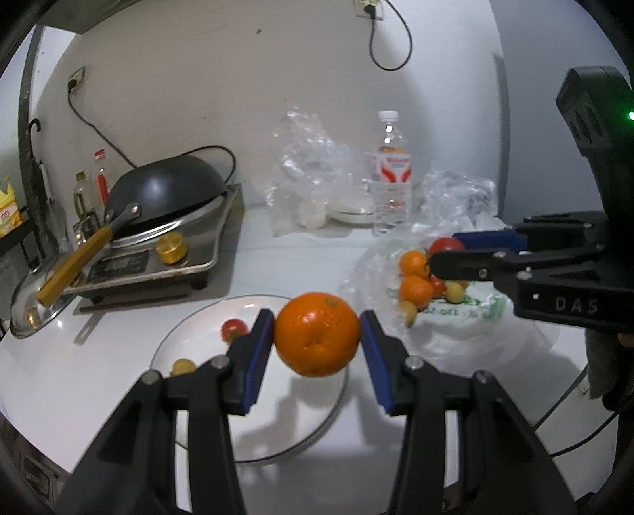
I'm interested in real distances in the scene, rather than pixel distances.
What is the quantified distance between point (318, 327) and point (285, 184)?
35.3cm

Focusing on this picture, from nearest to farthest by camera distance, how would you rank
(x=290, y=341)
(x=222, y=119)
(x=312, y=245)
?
(x=290, y=341), (x=312, y=245), (x=222, y=119)

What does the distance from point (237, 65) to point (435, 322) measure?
2.391 ft

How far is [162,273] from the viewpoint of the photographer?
256 millimetres

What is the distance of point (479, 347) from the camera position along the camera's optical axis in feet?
0.640

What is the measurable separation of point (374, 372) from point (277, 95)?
0.680m

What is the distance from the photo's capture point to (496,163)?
727 millimetres

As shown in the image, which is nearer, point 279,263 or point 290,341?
point 290,341

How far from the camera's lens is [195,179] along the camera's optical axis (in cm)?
41.8

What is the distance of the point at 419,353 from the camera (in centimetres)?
20.5

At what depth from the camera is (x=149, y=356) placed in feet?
0.696

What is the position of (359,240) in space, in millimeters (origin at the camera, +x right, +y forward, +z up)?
(81, 436, 28)

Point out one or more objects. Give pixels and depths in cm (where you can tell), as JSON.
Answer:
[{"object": "orange", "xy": [317, 334], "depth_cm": 10.3}, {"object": "small yellow fruit", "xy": [182, 367]}, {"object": "white plate", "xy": [206, 317], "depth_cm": 23.7}, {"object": "small red tomato", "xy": [234, 329], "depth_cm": 21.6}]

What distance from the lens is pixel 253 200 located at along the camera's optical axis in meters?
0.679

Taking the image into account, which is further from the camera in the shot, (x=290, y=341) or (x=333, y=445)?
(x=333, y=445)

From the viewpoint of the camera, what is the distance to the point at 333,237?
1.494 ft

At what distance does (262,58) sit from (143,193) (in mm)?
479

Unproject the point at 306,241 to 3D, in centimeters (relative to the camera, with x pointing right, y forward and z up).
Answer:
(-1.5, 44.4, 2.6)
